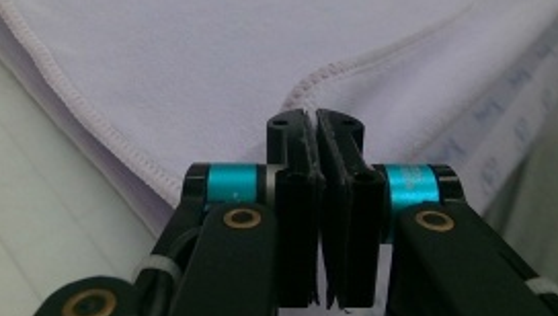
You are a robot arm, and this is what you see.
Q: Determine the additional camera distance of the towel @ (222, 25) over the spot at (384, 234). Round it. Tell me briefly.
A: 14 centimeters, approximately.
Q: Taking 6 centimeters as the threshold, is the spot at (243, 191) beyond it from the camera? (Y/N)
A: Y
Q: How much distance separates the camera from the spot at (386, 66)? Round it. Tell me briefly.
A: Depth: 21 centimeters.
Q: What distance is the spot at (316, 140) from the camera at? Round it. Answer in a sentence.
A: It's about 11 centimeters away.
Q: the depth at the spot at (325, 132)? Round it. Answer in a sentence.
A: The camera is 10 centimeters from the spot at (325, 132).
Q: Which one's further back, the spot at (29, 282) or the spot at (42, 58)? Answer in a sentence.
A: It's the spot at (42, 58).
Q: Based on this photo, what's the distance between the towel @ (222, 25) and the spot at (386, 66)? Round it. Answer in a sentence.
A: That's roughly 8 centimeters.
